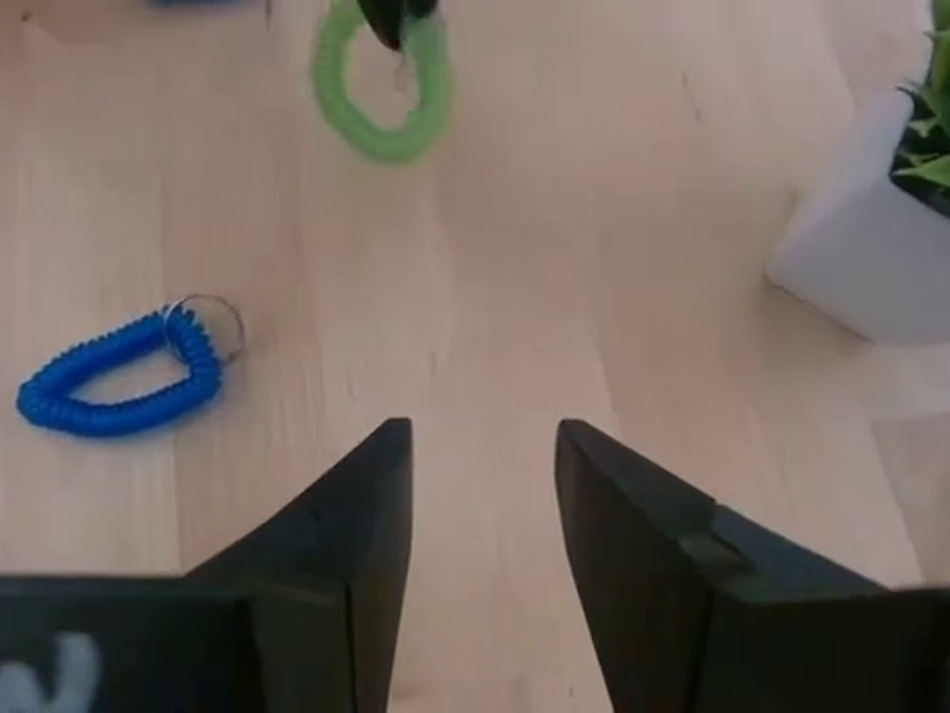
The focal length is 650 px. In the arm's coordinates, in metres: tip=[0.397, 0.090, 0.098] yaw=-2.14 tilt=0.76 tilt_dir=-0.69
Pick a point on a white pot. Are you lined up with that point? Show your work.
White pot: pixel (879, 260)
Going straight down, the gripper lands at: (422, 537)
Offset right in the picture ≈ 0.135 m
Offset up in the picture ≈ 0.077 m
Picture right, in the arm's axes = (cos(yaw), sin(yaw)) = (cos(-2.14), sin(-2.14)) = (-0.539, -0.842)
Picture up, in the arm's axes = (-sin(yaw), cos(yaw)) = (0.842, -0.539)
Move = offset right * picture right + offset up * picture up = 0.135 * (-0.539, -0.842) + 0.077 * (0.842, -0.539) = (-0.008, -0.155) m
Target = tip + move = (0.397, 0.090) + (-0.008, -0.155) = (0.389, -0.065) m
Length of the move = sqrt((-0.008)^2 + (-0.155)^2) = 0.155 m
Lined up (within 0.02 m)? 0.155 >= 0.02, so no
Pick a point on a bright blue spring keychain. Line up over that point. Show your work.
Bright blue spring keychain: pixel (60, 412)
Going straight down, the gripper lands at: (422, 537)
Offset right in the picture ≈ -0.106 m
Offset up in the picture ≈ 0.031 m
Picture right, in the arm's axes = (cos(yaw), sin(yaw)) = (cos(-2.14), sin(-2.14)) = (-0.539, -0.842)
Picture up, in the arm's axes = (-sin(yaw), cos(yaw)) = (0.842, -0.539)
Move = offset right * picture right + offset up * picture up = -0.106 * (-0.539, -0.842) + 0.031 * (0.842, -0.539) = (0.083, 0.073) m
Target = tip + move = (0.397, 0.090) + (0.083, 0.073) = (0.480, 0.163) m
Length of the move = sqrt(0.083^2 + 0.073^2) = 0.111 m
Lined up already (within 0.02 m)? 0.111 >= 0.02, so no
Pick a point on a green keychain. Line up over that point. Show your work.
Green keychain: pixel (390, 145)
Going straight down, the gripper lands at: (422, 537)
Offset right in the picture ≈ -0.014 m
Offset up in the picture ≈ 0.123 m
Picture right, in the arm's axes = (cos(yaw), sin(yaw)) = (cos(-2.14), sin(-2.14)) = (-0.539, -0.842)
Picture up, in the arm's axes = (-sin(yaw), cos(yaw)) = (0.842, -0.539)
Move = offset right * picture right + offset up * picture up = -0.014 * (-0.539, -0.842) + 0.123 * (0.842, -0.539) = (0.111, -0.055) m
Target = tip + move = (0.397, 0.090) + (0.111, -0.055) = (0.508, 0.035) m
Length of the move = sqrt(0.111^2 + (-0.055)^2) = 0.124 m
Lined up already (within 0.02 m)? 0.124 >= 0.02, so no
